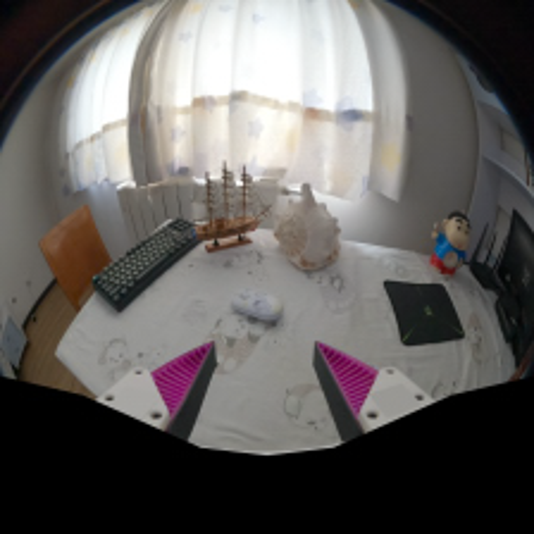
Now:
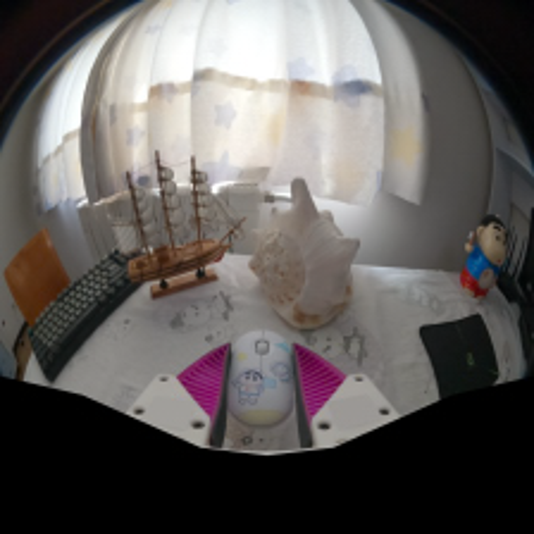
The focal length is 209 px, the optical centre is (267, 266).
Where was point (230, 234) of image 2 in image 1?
[261, 214]
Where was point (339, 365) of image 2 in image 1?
[325, 291]
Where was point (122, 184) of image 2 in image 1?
[167, 173]
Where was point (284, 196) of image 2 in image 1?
[296, 191]
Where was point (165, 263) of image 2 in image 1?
[221, 228]
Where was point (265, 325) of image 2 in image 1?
[283, 267]
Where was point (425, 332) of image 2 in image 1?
[388, 284]
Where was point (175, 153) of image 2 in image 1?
[214, 153]
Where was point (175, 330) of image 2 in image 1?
[227, 268]
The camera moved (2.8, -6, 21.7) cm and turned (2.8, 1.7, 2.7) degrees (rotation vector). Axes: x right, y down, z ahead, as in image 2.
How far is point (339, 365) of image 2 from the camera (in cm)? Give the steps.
Match in image 1: (325, 291)
Lens distortion: too large to triangulate
Depth by eye ≈ 24.4 cm
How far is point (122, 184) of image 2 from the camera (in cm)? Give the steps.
Match in image 1: (167, 173)
Lens distortion: too large to triangulate
Depth by eye ≈ 54.4 cm
